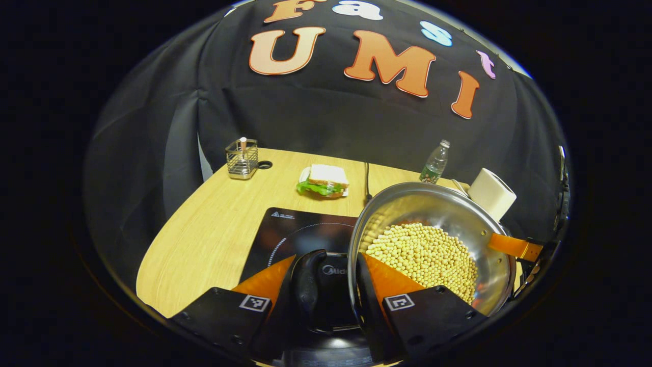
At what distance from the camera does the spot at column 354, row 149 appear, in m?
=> 0.668 m or so.
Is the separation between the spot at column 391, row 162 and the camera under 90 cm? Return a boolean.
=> true
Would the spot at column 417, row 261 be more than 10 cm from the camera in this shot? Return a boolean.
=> true
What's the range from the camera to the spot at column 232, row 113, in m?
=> About 0.610 m from the camera.
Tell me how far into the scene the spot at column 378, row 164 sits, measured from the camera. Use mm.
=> It's 663 mm away.
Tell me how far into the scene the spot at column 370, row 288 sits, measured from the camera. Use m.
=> Estimated at 0.078 m.
